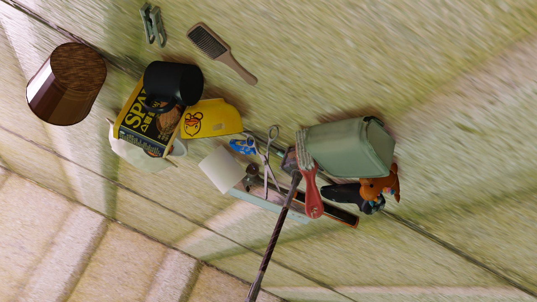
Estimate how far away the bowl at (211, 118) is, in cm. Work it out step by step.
Opposite edges: (180, 123), (240, 117)
Actual size across the line of sight ≈ 11.4 cm
Apparent size = √((240 - 180)² + (123 - 117)²) = 60 px
Focal length ≈ 380 px
Depth = focal length · actual size / apparent size = 380 · 11.4 / 60 = 72.2 cm
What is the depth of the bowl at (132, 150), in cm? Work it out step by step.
Opposite edges: (105, 118), (175, 166)
Actual size across the line of sight ≈ 22.0 cm
Apparent size = √((175 - 105)² + (166 - 118)²) = 85 px
Depth = focal length · actual size / apparent size = 380 · 22.0 / 85 = 98.4 cm
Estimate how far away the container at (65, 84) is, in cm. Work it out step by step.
Opposite edges: (95, 50), (40, 119)
Actual size across the line of sight ≈ 18.0 cm
Apparent size = √((95 - 40)² + (119 - 50)²) = 88 px
Depth = focal length · actual size / apparent size = 380 · 18.0 / 88 = 77.7 cm
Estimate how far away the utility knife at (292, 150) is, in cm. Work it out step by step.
Opposite edges: (258, 137), (323, 170)
Actual size across the line of sight ≈ 15.4 cm
Apparent size = √((323 - 258)² + (170 - 137)²) = 73 px
Depth = focal length · actual size / apparent size = 380 · 15.4 / 73 = 80.2 cm
